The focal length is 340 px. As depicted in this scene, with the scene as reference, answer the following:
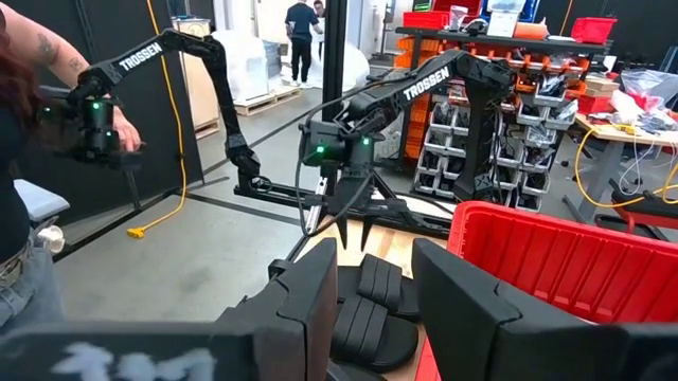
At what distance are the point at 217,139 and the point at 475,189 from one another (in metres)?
3.113

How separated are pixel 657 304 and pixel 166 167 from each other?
8.350 feet

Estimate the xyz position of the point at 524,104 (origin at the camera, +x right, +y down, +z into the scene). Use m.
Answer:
(1.103, -0.526, 2.034)

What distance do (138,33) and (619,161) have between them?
3.079 m

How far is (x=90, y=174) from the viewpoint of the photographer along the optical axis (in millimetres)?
2015

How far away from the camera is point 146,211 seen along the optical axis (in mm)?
2209

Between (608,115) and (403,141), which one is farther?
(403,141)

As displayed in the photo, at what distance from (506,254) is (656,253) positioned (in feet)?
0.664

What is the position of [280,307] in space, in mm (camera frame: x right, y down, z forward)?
(-11, 21, 62)

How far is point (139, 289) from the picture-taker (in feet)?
5.293

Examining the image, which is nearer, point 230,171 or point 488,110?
point 488,110

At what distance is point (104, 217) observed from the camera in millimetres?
2099

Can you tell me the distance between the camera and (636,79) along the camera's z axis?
7.172ft

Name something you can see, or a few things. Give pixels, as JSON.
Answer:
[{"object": "person", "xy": [9, 180]}]

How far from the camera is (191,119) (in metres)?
2.465

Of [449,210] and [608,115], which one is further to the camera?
[608,115]

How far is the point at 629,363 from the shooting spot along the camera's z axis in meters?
0.035

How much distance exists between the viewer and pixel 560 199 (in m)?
2.723
